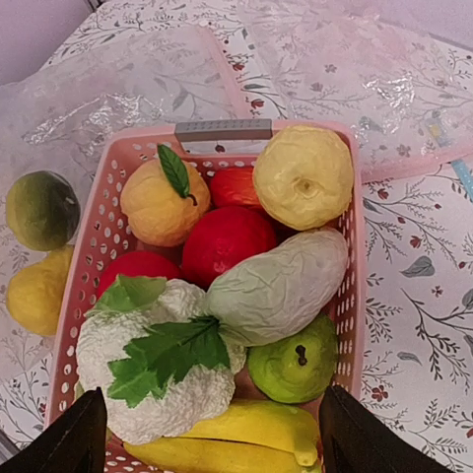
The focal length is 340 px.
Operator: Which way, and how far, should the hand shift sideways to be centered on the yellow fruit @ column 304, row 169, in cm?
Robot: 5.5 centimetres to the right
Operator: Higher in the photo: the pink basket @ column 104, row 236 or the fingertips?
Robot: The pink basket @ column 104, row 236
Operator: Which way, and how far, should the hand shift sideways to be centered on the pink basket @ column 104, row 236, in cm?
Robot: 8.9 centimetres to the left
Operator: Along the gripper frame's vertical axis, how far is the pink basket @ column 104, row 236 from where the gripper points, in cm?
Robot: 3.3 centimetres down
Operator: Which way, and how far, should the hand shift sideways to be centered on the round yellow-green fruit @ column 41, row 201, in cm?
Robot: 14.7 centimetres to the left
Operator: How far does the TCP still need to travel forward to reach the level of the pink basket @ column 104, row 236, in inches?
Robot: Approximately 7.4 inches
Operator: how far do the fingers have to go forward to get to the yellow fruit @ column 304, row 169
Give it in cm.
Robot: Approximately 12.3 centimetres
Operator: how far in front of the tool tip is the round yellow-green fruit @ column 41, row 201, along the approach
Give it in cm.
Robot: Approximately 19.5 centimetres
